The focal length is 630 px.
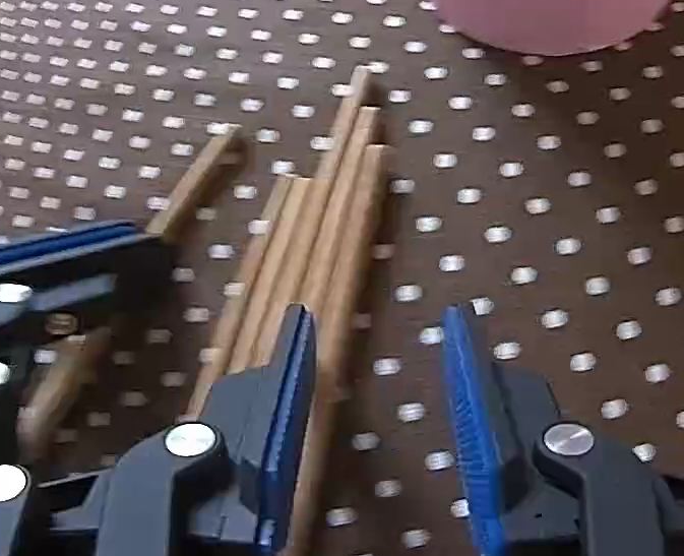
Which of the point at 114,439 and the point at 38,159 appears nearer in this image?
the point at 114,439

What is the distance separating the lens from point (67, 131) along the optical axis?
180mm

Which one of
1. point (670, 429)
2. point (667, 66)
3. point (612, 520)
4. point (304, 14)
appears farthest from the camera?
point (304, 14)

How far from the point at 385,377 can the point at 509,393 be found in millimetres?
42

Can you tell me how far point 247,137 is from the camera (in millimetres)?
159

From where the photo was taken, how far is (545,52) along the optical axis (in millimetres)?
143

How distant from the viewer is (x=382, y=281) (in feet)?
0.45

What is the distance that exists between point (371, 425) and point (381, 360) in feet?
0.04

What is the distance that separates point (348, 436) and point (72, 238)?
76 mm

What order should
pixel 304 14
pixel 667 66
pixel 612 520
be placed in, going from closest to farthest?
pixel 612 520 → pixel 667 66 → pixel 304 14

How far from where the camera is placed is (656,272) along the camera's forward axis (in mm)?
119

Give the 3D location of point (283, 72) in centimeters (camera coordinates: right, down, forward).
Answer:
(-1.7, -5.6, 16.5)

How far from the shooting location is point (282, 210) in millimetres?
144

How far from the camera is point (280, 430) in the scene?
0.281ft

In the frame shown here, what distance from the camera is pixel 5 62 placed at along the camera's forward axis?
0.20m

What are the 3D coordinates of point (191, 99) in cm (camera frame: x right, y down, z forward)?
(-4.3, -5.0, 17.0)

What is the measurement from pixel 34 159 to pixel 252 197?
82 mm

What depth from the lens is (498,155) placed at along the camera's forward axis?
0.14 metres

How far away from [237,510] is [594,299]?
8.3cm

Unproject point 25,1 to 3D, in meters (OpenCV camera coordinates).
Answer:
(-0.133, -0.107, 0.217)

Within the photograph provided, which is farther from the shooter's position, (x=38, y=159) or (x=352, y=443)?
(x=38, y=159)

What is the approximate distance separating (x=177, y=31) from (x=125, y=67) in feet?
0.07

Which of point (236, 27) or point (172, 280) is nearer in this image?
point (172, 280)
